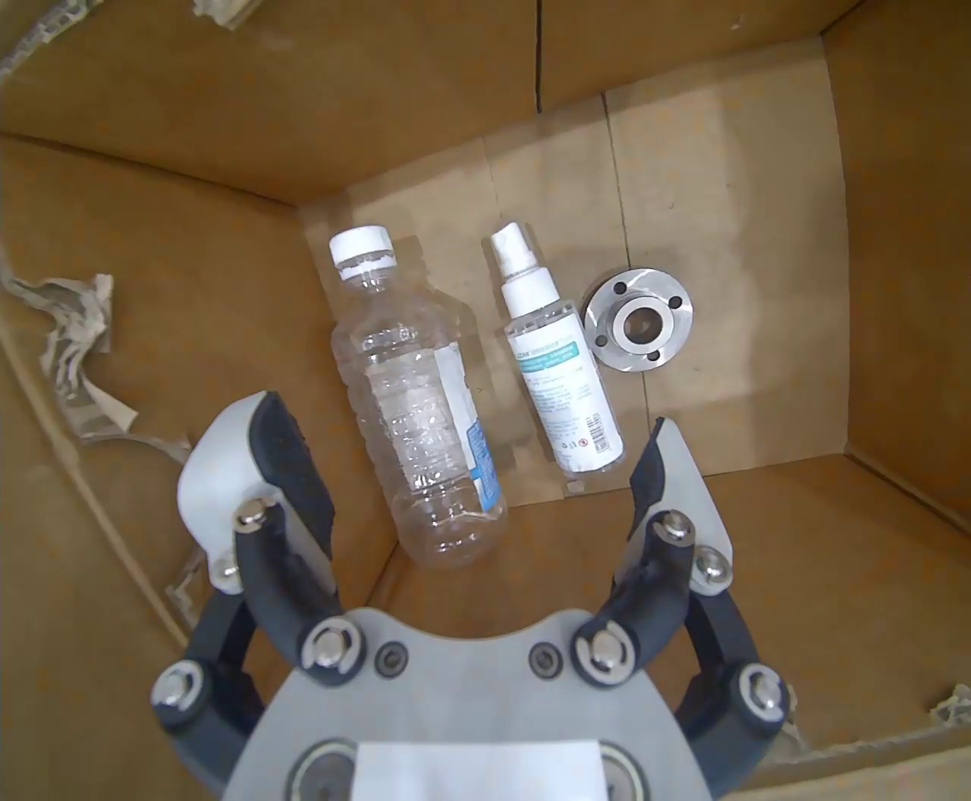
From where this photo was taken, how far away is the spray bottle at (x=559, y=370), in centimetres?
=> ~18.2 cm
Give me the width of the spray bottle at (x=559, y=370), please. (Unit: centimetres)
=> ~3.6 cm
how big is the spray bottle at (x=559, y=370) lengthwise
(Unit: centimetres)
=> ~13.5 cm
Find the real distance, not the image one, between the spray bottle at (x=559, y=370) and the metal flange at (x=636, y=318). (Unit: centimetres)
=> ~5.7 cm
